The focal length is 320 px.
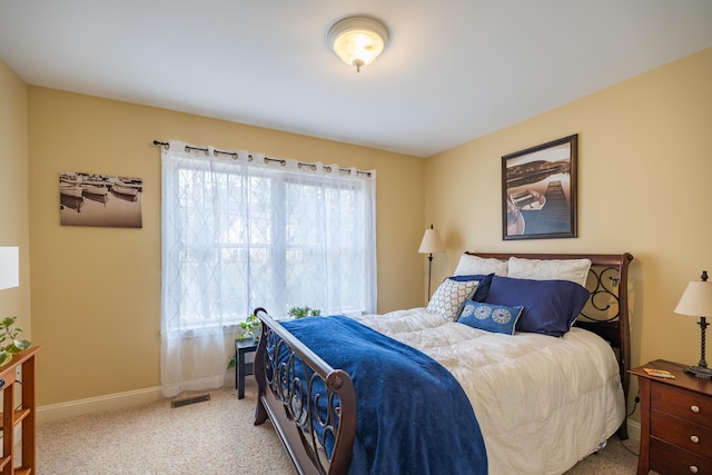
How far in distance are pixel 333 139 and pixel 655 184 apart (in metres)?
2.85

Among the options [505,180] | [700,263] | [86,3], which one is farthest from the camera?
[505,180]

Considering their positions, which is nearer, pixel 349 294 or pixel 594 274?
pixel 594 274

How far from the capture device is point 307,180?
3408 mm

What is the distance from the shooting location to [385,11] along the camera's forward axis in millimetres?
1675

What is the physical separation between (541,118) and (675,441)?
98.4 inches

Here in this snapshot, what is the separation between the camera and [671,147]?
6.95 feet

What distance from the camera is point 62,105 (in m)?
2.49

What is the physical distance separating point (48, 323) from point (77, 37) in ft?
6.71

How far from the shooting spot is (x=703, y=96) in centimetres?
199

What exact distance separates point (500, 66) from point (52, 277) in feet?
12.0

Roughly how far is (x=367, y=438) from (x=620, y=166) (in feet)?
8.55

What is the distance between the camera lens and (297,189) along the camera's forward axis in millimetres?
3354

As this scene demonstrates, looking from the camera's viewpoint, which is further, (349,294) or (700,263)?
(349,294)

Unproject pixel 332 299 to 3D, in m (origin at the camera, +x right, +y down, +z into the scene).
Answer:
(-0.27, 0.69, 3.50)

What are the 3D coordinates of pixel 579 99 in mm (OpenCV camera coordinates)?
(1843, -1140, 2607)

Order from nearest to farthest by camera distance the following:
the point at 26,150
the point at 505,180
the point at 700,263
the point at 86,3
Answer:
the point at 86,3, the point at 700,263, the point at 26,150, the point at 505,180

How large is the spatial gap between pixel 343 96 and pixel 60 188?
2.34 metres

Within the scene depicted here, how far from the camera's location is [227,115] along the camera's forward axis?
2975 millimetres

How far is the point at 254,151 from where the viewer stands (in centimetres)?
321

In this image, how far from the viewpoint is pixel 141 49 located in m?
2.00

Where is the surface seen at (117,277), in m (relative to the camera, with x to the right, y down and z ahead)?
(-1.99, 0.33, 2.64)
